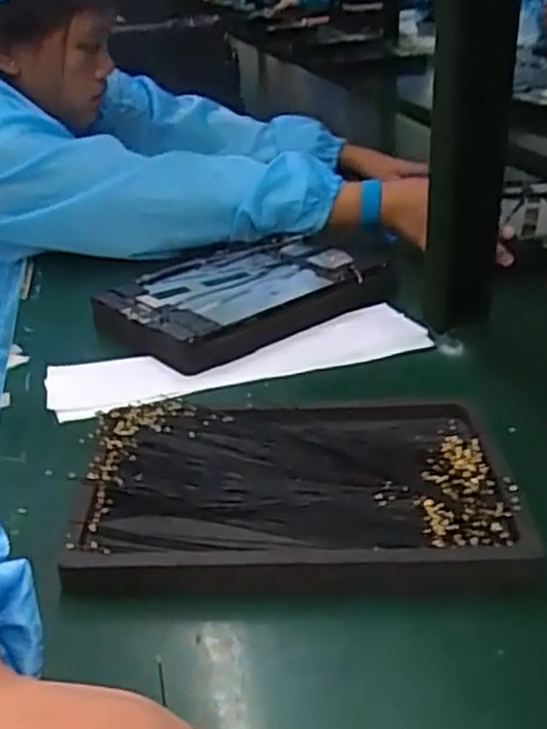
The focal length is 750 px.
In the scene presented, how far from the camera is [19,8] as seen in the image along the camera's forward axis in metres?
0.80

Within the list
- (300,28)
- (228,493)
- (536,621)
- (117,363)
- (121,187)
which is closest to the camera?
(536,621)

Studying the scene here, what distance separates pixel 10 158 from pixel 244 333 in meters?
0.34

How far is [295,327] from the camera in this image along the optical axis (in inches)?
25.08

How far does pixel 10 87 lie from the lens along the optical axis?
2.701 ft

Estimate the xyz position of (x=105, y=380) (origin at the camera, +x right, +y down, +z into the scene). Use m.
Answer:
(-0.143, 0.013, 0.630)

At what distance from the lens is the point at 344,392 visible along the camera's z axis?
0.53 meters

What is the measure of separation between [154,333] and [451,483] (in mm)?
292

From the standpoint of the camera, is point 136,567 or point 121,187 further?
point 121,187

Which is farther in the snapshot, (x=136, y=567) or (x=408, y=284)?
(x=408, y=284)

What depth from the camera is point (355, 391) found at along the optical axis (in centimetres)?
53.6

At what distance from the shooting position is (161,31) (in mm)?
1161

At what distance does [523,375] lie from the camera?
0.53m

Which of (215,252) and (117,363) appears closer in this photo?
(117,363)

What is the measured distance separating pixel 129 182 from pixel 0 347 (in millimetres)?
301

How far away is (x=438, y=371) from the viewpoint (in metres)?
0.56

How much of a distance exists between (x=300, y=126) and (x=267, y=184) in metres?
0.24

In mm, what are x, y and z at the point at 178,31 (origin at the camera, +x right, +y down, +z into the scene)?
(-147, -512, 1162)

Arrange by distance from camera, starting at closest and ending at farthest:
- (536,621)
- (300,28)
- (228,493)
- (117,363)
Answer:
1. (536,621)
2. (228,493)
3. (117,363)
4. (300,28)

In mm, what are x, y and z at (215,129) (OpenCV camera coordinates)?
(-77, -307, 988)

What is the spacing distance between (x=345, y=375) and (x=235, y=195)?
26.9cm

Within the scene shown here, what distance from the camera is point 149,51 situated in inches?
47.31

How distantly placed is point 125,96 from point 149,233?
0.24 metres
